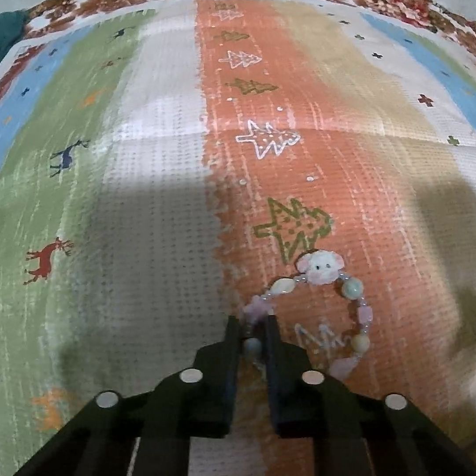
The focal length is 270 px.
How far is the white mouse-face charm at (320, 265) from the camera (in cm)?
13.5
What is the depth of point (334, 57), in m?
0.23
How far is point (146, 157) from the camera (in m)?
0.15
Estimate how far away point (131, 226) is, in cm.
13.4
